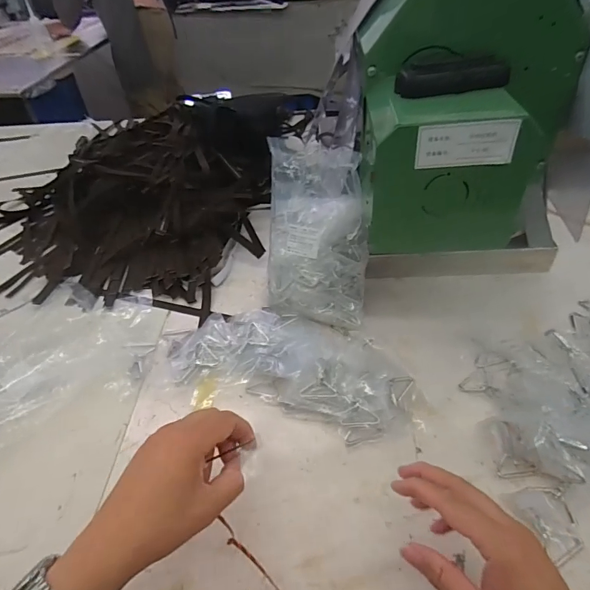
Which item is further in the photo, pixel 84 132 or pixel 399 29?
pixel 84 132

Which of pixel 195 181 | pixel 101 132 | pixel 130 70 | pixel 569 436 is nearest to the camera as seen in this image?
pixel 569 436

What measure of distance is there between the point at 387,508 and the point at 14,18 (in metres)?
2.806

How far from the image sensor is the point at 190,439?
1.097 ft

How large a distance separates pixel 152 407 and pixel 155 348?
0.327 ft

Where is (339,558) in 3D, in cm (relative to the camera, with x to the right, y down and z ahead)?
(4.3, 25.5, 38.5)

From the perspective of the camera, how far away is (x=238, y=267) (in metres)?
0.706

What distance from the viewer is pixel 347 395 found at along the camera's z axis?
1.592 feet

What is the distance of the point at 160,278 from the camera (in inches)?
26.84

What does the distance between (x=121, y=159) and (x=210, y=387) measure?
0.579 metres

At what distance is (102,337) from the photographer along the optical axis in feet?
1.997

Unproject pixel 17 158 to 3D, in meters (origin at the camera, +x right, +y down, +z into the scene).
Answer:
(-0.815, -0.401, 1.170)

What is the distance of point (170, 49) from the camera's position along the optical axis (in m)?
1.944

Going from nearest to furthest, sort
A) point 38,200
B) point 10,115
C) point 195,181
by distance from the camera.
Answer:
1. point 195,181
2. point 38,200
3. point 10,115

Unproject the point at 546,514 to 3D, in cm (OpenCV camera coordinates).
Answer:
(24.3, 21.2, 38.5)

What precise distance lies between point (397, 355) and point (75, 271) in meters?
0.578

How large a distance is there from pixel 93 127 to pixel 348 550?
128.2 centimetres

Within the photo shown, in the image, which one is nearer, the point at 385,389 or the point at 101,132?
the point at 385,389

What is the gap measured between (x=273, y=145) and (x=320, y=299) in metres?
0.230

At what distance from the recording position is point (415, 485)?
1.106 ft

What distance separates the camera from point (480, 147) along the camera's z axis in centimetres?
36.6

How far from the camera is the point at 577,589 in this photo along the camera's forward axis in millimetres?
354

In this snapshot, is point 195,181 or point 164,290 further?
point 195,181
